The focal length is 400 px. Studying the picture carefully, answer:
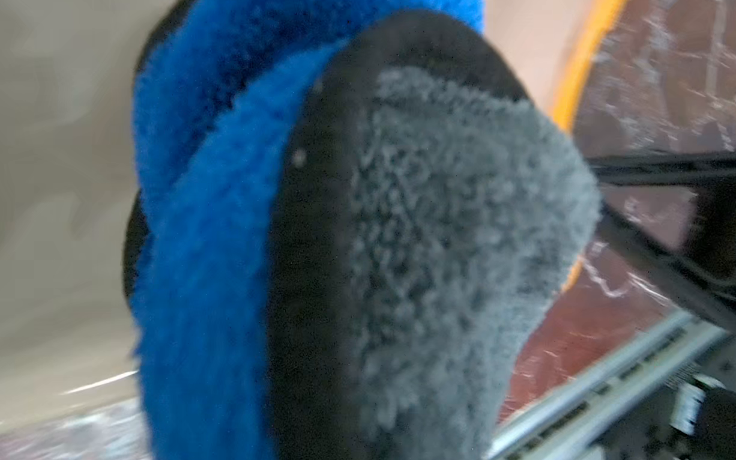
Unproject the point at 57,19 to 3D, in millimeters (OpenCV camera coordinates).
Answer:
(-117, -74, 131)

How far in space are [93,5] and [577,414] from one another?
0.38 metres

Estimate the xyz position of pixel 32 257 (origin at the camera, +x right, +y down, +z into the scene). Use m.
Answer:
(-0.126, 0.010, 0.139)

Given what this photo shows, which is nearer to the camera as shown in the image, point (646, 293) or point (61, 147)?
point (61, 147)

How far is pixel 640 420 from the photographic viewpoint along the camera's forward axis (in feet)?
1.15

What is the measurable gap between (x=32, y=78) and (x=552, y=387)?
0.34 metres

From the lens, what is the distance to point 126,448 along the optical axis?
0.547ft

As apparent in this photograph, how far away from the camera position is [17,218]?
13.5cm

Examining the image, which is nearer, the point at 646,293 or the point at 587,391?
the point at 587,391

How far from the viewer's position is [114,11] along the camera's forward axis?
0.14 m

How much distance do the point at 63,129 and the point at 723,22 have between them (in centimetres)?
50.8

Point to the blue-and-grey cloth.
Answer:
(245, 131)

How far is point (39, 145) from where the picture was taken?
13.4cm

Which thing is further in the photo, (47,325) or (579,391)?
(579,391)

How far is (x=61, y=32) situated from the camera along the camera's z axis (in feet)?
0.43

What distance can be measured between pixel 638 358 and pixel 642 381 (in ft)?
0.06

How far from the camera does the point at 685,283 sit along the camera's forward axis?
17.2 cm

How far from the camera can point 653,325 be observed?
0.36m
